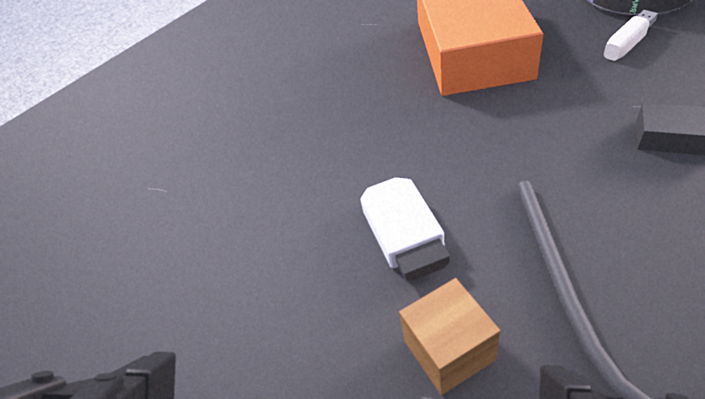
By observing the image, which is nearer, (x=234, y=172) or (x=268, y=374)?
(x=268, y=374)

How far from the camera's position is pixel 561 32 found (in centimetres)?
30.2

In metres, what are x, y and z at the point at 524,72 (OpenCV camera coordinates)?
(0.096, -0.071, 0.272)

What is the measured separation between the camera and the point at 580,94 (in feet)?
0.863

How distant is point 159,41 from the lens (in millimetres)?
379

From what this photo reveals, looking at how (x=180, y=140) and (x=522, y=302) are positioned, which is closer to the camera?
(x=522, y=302)

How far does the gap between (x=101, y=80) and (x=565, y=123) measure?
0.315 metres

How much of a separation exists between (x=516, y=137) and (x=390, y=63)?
0.333ft

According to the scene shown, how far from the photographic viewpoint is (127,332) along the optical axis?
0.212 meters

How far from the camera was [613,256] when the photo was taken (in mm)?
198

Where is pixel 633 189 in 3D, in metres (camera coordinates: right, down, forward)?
(0.125, -0.004, 0.217)

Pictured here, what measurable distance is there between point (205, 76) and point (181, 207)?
12.0cm

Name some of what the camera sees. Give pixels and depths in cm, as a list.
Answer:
- box (480,42): 25.7 cm
- block (671,129): 22.1 cm
- cube (450,335): 16.2 cm
- plug (405,229): 20.8 cm

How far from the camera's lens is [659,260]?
0.634ft

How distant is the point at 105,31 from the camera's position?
2.458 metres

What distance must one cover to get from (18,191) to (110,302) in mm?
118

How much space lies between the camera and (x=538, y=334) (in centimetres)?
18.2

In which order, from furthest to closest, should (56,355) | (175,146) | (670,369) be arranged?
1. (175,146)
2. (56,355)
3. (670,369)
